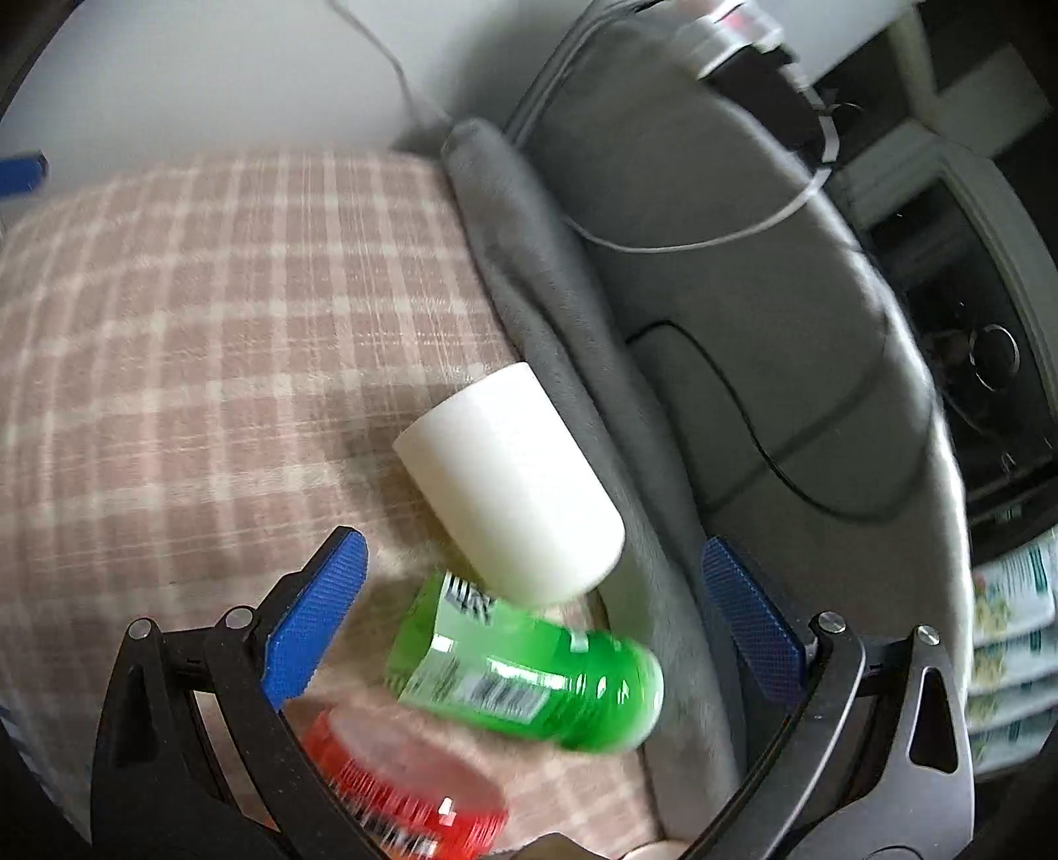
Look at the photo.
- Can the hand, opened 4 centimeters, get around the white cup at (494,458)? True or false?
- False
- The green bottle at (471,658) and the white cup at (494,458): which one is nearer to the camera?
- The green bottle, I think.
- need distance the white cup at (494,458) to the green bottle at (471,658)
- About 75 millimeters apart.
